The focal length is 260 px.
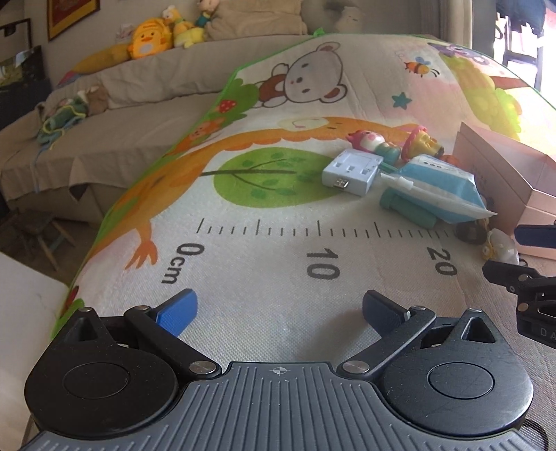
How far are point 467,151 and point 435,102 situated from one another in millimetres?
259

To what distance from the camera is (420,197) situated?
191 millimetres

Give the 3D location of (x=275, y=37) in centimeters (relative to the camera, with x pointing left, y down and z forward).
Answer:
(1.9, -86.0, 93.7)

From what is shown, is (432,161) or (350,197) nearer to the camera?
(432,161)

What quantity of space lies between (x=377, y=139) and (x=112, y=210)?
51.2 centimetres

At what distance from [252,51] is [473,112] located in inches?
38.12

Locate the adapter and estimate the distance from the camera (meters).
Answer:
(351, 169), 0.266 meters

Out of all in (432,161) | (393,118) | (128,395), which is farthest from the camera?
(393,118)

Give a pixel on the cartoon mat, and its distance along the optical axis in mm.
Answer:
(278, 208), 239 mm

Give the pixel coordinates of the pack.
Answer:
[441, 187]

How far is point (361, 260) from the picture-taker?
0.611 ft

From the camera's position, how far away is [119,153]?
70.7cm

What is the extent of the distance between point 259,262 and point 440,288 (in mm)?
136

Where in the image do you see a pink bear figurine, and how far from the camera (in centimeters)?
(371,142), 29.1 centimeters

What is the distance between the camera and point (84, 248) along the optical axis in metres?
0.897

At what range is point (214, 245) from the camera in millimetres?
200

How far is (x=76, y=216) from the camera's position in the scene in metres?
0.930

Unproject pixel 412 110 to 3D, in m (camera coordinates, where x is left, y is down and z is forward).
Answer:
(-0.287, -0.257, 0.466)

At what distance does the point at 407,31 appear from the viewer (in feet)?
3.016

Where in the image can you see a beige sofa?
(139, 104)

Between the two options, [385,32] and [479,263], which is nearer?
[479,263]

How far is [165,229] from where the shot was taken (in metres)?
0.219
